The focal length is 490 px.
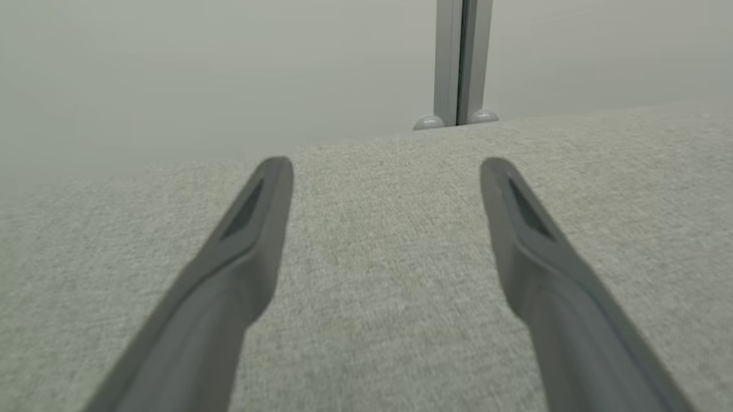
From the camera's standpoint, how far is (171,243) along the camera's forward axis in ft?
0.635

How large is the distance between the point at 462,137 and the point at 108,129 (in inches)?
17.09

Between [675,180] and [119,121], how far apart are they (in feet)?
1.724

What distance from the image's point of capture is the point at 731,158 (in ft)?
0.722

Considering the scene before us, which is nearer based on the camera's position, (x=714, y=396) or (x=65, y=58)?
(x=714, y=396)

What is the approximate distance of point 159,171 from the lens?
251 mm

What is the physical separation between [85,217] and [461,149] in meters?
0.173

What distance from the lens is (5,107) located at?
0.510 meters

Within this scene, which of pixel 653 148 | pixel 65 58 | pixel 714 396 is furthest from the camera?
pixel 65 58

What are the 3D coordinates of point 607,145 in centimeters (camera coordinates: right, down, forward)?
(12.3, -3.0, 24.1)

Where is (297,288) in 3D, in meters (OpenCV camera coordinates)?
(-0.022, 0.026, 0.165)

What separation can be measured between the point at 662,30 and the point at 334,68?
1.379 feet

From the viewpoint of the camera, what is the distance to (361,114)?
576 mm

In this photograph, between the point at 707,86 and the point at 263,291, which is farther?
the point at 707,86

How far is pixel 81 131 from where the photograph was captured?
21.14 inches

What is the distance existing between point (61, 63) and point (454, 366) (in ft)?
1.712

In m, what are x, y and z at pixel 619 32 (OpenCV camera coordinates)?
(0.315, -0.214, 0.569)

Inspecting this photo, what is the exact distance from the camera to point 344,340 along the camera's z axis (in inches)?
5.70

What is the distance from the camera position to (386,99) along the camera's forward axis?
0.571 meters

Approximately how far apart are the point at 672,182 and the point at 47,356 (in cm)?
23.4

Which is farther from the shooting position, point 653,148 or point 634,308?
point 653,148

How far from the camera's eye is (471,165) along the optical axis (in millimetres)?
232

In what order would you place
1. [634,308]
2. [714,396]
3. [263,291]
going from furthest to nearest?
[634,308] → [714,396] → [263,291]
